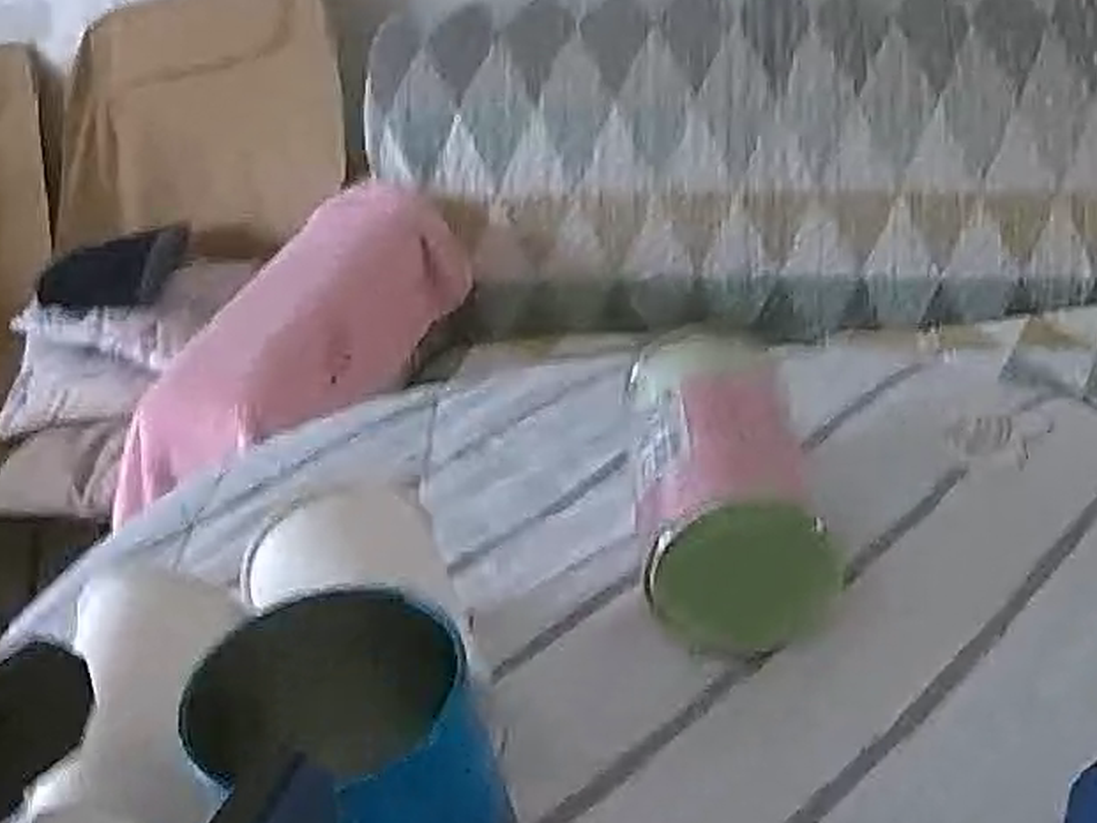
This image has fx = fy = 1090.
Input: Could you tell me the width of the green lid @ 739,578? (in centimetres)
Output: About 5.9 cm across.
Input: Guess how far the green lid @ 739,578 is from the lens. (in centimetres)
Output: I'd say 35.2 cm.
